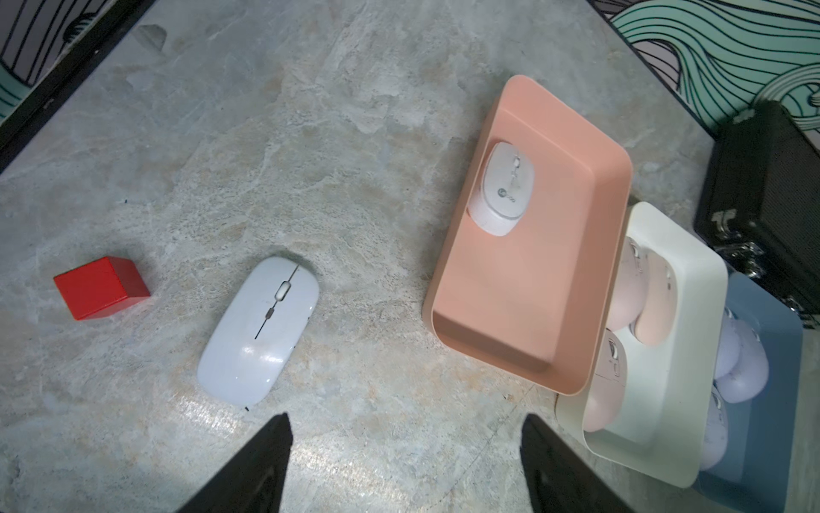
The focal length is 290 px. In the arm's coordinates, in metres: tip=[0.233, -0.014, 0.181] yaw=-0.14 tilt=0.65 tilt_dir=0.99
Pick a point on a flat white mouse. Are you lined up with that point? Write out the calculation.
Flat white mouse: at (259, 328)
Spot straight below the gripper: (346, 342)
Gap right in the picture ≈ -0.068 m
Gap up in the picture ≈ 0.017 m
Picture right, in the arm's axes = (cos(yaw), sin(yaw)) = (cos(-0.14), sin(-0.14)) = (0.990, -0.140)
Picture up, in the arm's axes = (-sin(yaw), cos(yaw)) = (0.140, 0.990)
Move = gap right × picture right + gap up × picture up = -0.068 × (0.990, -0.140) + 0.017 × (0.140, 0.990) = (-0.065, 0.026) m
Goal = tip + move = (0.233, -0.014) + (-0.065, 0.026) = (0.168, 0.012) m
Distance to move = √((-0.065)² + 0.026²) = 0.070 m
Lined up (within 0.02 m)? 0.070 ≥ 0.02, so no
